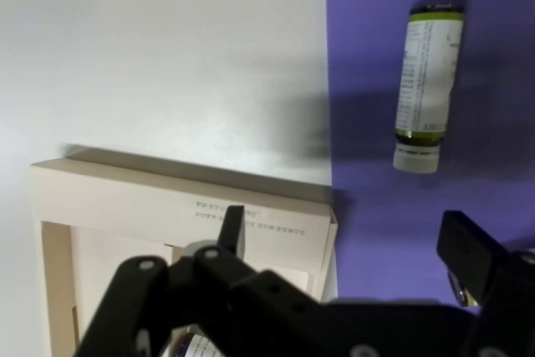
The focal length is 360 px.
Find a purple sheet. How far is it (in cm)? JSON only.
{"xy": [383, 238], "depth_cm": 22.0}
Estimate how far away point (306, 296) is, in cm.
9.0
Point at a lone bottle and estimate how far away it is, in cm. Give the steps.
Location: (428, 82)
Edges: (400, 84), (452, 90)
Size in the image = √((452 - 400)² + (90 - 84)²) = 52 px
Physical size ≈ 2.4 cm
Depth = focal length · physical size / size in the image = 360 · 2.4 / 52 = 16.6 cm
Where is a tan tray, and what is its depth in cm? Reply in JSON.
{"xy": [120, 196], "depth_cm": 20.9}
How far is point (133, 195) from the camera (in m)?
0.208
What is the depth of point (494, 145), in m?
0.195
